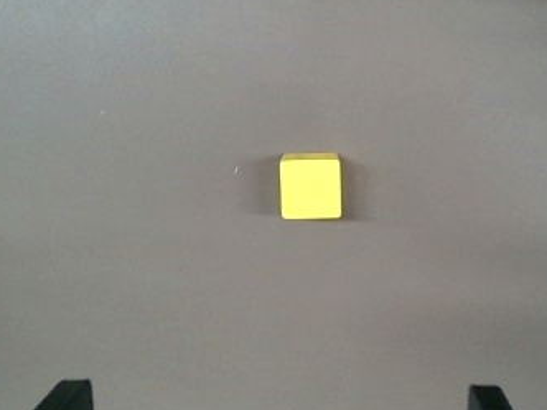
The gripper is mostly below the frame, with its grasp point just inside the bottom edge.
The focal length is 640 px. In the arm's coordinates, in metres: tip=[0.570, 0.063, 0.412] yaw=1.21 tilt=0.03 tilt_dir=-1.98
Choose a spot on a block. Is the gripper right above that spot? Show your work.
Block: at (308, 186)
Where the gripper would land: (324, 190)
Error right in the picture ≈ -0.013 m
Error up in the picture ≈ 0.003 m
Picture right, in the arm's axes = (cos(yaw), sin(yaw)) = (cos(1.21), sin(1.21)) = (0.353, 0.936)
Picture up, in the arm's axes = (-sin(yaw), cos(yaw)) = (-0.936, 0.353)
Move = error right * picture right + error up * picture up = -0.013 * (0.353, 0.936) + 0.003 * (-0.936, 0.353) = (-0.007, -0.011) m
Goal = tip + move = (0.570, 0.063) + (-0.007, -0.011) = (0.563, 0.052) m
Length of the move = sqrt((-0.007)^2 + (-0.011)^2) = 0.013 m
Lined up (within 0.02 m)? 0.013 < 0.02, so yes
